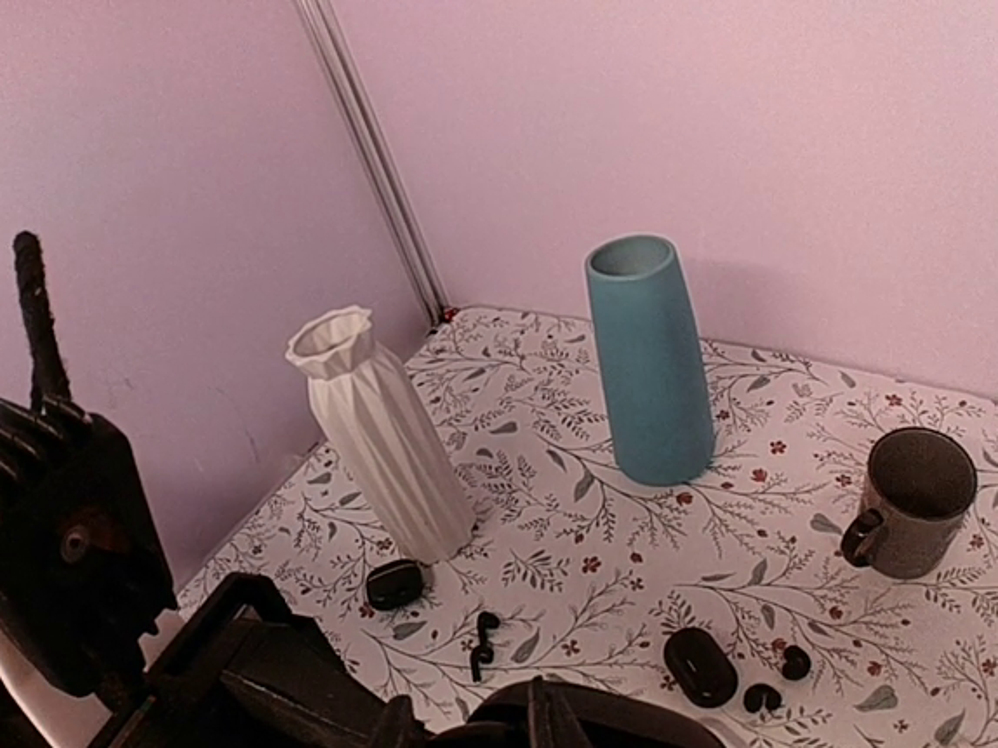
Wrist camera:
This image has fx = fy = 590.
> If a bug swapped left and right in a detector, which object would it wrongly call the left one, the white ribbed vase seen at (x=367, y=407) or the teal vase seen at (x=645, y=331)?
the teal vase
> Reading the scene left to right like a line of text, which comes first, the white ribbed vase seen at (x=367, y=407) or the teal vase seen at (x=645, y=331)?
the white ribbed vase
